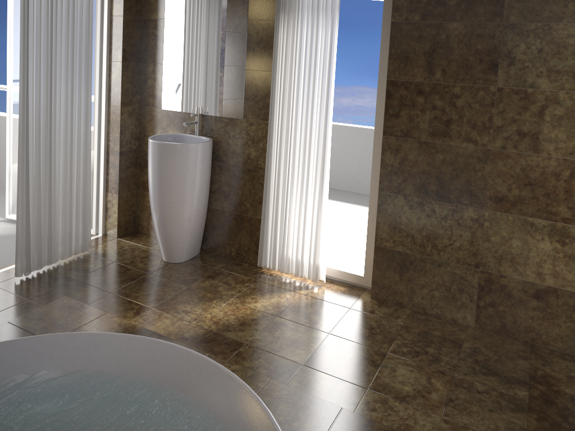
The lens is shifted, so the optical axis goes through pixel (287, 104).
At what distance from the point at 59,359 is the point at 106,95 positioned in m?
2.15

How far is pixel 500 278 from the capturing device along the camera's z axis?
2.78 m

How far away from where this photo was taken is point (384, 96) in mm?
3150

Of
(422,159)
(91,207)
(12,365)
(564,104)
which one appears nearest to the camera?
(12,365)

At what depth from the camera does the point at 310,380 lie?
7.55ft

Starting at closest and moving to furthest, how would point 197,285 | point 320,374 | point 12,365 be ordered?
point 12,365, point 320,374, point 197,285

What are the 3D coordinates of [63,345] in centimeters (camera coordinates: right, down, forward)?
(-101, 109, 219)

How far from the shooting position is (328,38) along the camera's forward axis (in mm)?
3192

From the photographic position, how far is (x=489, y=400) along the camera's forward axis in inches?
87.8

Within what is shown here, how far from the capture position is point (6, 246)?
12.2 ft

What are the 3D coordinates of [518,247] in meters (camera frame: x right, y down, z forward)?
(1.30, 0.81, 2.73)

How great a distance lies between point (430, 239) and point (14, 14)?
147 inches

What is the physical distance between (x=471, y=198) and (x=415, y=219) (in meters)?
0.37

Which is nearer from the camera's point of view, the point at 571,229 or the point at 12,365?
the point at 12,365

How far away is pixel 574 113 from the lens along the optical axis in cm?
257

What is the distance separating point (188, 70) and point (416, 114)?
1.77 m

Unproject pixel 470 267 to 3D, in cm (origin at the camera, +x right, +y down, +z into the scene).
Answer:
(108, 97, 285)

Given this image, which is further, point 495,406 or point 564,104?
point 564,104

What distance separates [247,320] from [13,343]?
1202 millimetres

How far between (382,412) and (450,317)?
0.99 m

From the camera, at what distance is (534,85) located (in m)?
2.65

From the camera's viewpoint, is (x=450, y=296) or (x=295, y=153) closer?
(x=450, y=296)

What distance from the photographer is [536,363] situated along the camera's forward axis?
2543 mm
